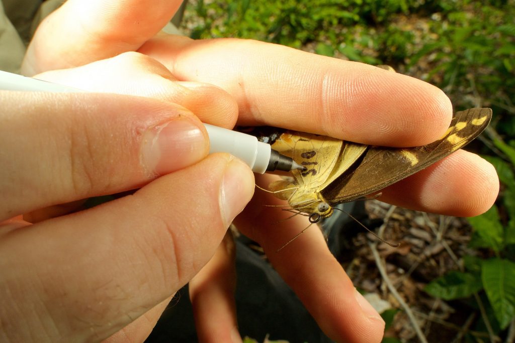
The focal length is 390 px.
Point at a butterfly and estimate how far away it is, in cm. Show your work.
Pixel: (357, 163)
Edge pixels: (269, 186), (487, 124)
Size in the image = √((487 − 269)² + (186 − 124)²) = 227 px
Real size ≈ 5.0 cm
Distance from the camera = focal length × real size ÷ size in the image = 390 × 5.0 ÷ 227 = 8.6 cm
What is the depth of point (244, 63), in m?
0.099
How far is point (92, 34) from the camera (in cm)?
10.2
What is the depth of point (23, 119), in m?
0.059
